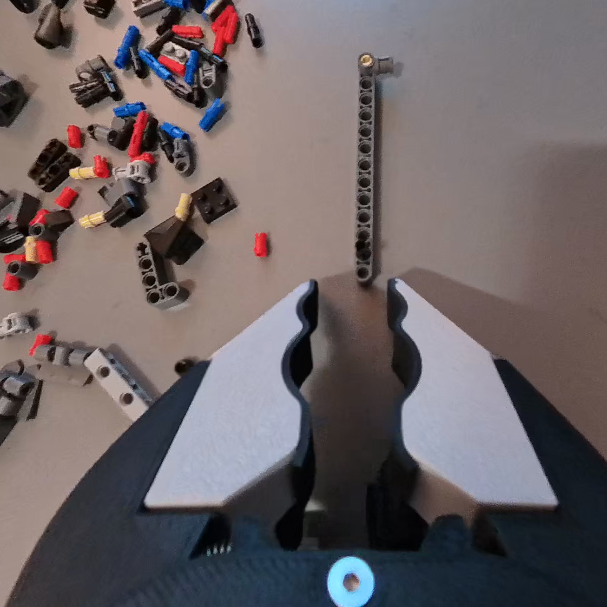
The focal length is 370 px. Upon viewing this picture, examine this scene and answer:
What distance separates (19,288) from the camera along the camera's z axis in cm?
19.7

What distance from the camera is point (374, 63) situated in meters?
0.17

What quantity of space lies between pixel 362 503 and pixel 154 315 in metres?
0.12

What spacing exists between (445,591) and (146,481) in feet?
0.17

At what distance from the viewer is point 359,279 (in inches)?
5.99

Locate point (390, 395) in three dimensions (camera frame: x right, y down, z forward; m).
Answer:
(0.035, 0.037, 0.143)

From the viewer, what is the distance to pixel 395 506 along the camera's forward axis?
13.2cm

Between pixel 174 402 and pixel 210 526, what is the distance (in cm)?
3.1

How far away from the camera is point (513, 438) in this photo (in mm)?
67

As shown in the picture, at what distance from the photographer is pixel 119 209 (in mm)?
185

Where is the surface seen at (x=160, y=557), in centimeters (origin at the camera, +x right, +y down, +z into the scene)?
(-2.1, 3.8, 5.7)

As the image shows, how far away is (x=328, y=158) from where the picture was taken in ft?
0.57

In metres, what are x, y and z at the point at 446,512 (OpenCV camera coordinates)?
(0.026, 0.037, 0.061)

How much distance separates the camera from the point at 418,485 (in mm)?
65

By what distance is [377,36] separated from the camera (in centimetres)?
18.4
